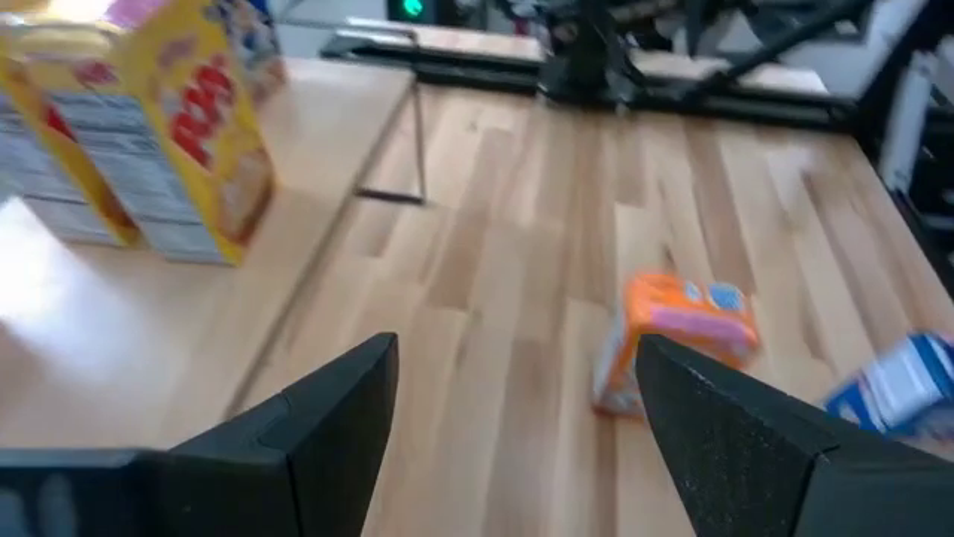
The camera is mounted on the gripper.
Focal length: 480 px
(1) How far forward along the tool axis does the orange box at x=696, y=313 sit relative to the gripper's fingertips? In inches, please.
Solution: 6
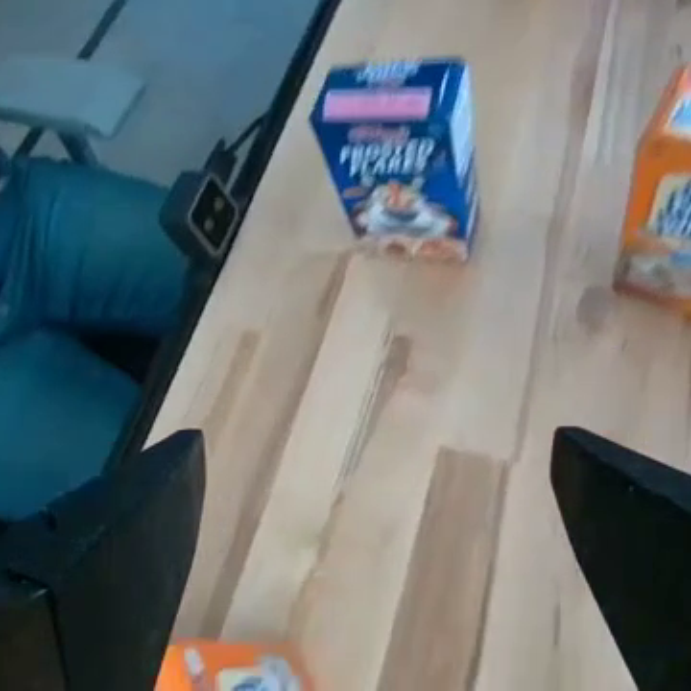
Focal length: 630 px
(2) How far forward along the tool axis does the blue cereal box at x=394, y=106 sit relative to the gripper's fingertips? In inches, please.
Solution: 9
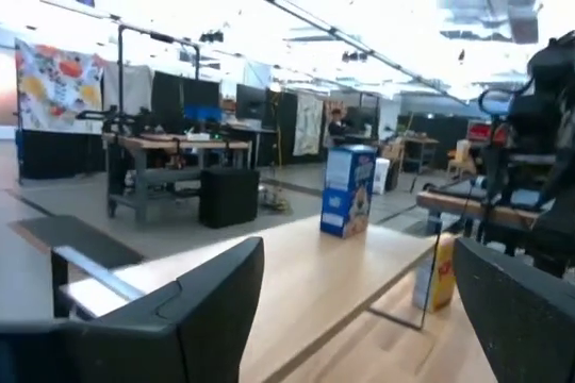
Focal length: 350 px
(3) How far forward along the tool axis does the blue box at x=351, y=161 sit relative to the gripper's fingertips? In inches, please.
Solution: 14
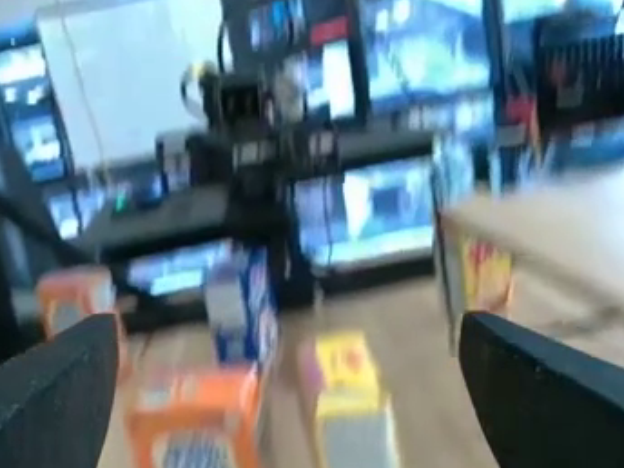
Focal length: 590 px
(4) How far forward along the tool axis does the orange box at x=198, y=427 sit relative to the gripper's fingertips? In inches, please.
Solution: 7
